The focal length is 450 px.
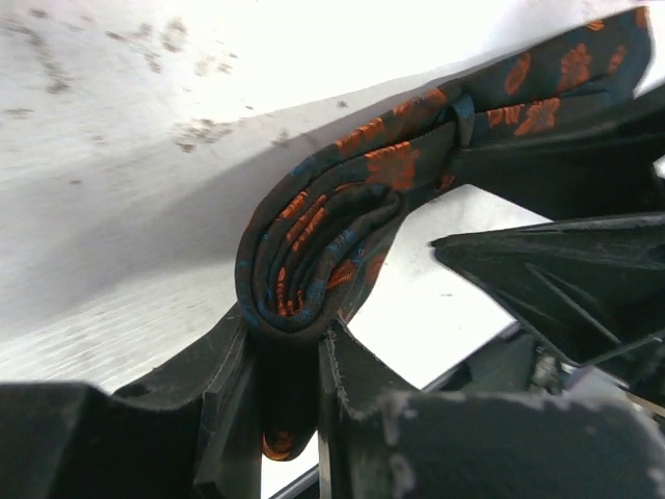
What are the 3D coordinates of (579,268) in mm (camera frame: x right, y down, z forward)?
(99, 8, 187)

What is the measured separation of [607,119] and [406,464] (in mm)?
229

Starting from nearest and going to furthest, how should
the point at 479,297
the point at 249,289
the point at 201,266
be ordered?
the point at 249,289 → the point at 201,266 → the point at 479,297

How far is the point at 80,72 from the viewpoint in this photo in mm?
128

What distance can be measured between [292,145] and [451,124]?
0.276 ft

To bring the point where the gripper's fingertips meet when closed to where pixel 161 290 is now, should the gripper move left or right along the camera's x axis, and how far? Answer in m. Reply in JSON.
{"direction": "left", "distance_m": 0.053}

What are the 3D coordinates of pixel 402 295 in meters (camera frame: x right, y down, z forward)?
(0.043, 0.028, 0.279)

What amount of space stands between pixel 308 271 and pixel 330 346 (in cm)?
5.3

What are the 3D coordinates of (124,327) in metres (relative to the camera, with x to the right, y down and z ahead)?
(-0.081, 0.030, 0.168)

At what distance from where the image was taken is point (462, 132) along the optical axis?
0.228m

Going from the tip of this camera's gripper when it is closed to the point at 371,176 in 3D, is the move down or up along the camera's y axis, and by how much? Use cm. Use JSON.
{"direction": "up", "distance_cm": 4.9}

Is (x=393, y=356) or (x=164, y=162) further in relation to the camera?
(x=393, y=356)

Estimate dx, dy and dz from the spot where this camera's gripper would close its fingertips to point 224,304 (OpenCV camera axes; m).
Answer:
(-0.033, 0.005, 0.047)

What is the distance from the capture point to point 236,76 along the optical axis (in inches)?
6.27

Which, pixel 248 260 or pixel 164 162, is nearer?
pixel 248 260

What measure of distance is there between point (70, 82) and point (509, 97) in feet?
0.704

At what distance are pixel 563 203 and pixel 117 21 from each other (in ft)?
0.708

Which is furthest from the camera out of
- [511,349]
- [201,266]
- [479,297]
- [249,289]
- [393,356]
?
[511,349]

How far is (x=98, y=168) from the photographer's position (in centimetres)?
14.1

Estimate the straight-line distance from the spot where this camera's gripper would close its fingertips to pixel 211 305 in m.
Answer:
0.057

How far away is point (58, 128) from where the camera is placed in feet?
0.426

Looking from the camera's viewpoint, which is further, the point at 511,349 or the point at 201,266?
the point at 511,349

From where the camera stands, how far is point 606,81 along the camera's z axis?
0.290 m

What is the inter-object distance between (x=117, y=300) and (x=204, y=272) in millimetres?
35

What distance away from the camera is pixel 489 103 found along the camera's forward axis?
24.2 cm

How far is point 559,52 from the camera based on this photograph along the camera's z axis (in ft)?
0.851

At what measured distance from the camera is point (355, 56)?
0.620ft
